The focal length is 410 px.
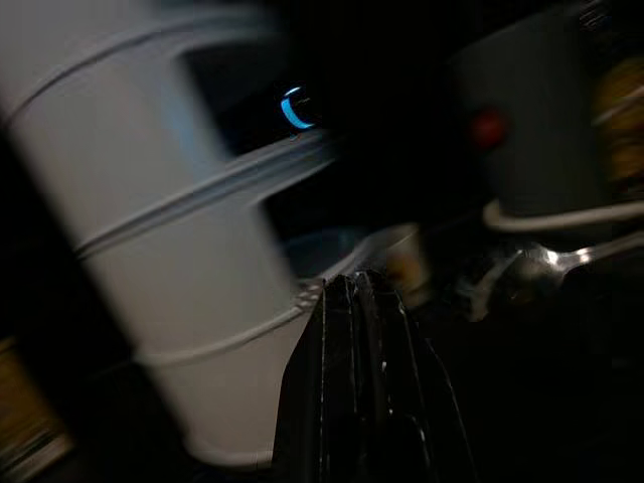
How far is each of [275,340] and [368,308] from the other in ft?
0.72

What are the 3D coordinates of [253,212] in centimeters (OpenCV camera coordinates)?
(-5.0, -1.7, 28.8)

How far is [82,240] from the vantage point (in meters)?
0.29

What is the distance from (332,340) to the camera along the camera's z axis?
8.0 centimetres

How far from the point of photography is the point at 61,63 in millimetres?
258

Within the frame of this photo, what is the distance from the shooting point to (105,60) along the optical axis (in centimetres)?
25.7

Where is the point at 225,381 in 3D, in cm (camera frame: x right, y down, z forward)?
(-7.3, 10.8, 30.2)

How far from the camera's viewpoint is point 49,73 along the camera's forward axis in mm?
259

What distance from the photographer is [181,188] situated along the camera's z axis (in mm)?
273

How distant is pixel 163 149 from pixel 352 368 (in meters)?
0.24

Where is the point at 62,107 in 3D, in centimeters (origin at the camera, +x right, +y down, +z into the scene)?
(-17.0, -8.3, 26.4)

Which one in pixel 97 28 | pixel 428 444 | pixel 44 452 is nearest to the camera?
pixel 428 444

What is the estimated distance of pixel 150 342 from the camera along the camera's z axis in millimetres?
307

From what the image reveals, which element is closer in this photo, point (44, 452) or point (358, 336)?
point (358, 336)

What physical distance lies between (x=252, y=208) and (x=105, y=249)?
10.8 cm

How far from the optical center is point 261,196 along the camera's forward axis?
0.29 m

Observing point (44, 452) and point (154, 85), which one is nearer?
point (154, 85)

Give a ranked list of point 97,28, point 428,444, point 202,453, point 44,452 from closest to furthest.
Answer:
point 428,444 → point 97,28 → point 202,453 → point 44,452

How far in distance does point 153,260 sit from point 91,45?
14.1cm

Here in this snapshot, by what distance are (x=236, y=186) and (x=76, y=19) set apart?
0.14m

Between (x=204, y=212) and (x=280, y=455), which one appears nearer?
(x=280, y=455)

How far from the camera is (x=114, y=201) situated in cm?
27.6

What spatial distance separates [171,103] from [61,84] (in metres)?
0.07
